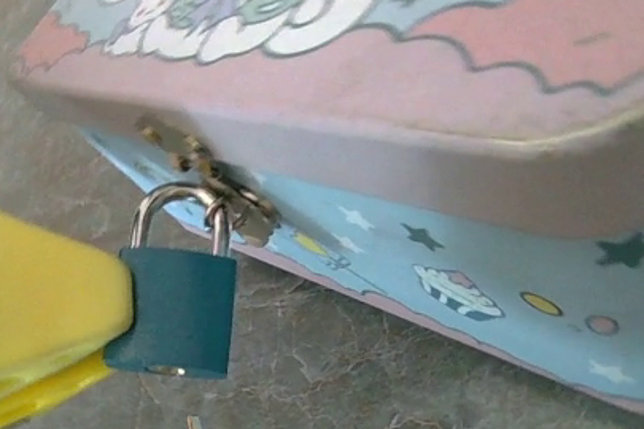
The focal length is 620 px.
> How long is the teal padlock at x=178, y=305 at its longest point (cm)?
About 4.1 centimeters, I think.
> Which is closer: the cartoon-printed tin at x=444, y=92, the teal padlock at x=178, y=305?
The cartoon-printed tin.
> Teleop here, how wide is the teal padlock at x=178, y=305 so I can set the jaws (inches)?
Best guess: 0.8 inches.
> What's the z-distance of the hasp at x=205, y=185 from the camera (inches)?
5.2 inches from the camera.
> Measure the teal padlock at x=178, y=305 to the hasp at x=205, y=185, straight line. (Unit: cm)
My estimate is 2.8 centimeters.
